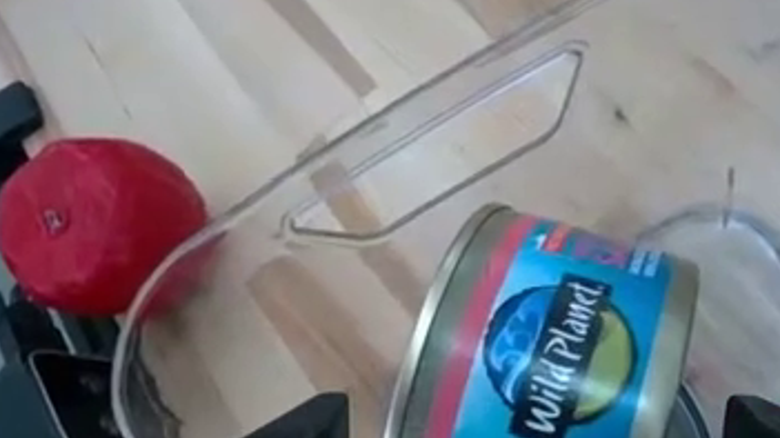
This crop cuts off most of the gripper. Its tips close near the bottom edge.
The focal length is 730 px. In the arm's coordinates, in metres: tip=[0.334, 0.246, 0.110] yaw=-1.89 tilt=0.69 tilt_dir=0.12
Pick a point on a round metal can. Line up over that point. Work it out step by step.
Round metal can: at (541, 374)
Going straight down, the gripper lands at: (540, 421)
Error right in the picture ≈ 0.000 m
Error up in the picture ≈ 0.006 m
Picture right, in the arm's axes = (cos(yaw), sin(yaw)) = (cos(-1.89), sin(-1.89)) = (-0.314, -0.949)
Picture up, in the arm's axes = (-sin(yaw), cos(yaw)) = (0.949, -0.314)
Move = error right × picture right + error up × picture up = 0.000 × (-0.314, -0.949) + 0.006 × (0.949, -0.314) = (0.006, -0.002) m
Target = tip + move = (0.334, 0.246) + (0.006, -0.002) = (0.340, 0.244) m
Distance to move = √(0.006² + (-0.002)²) = 0.006 m
Lined up before the move (within 0.02 m)? 0.006 < 0.02, so yes
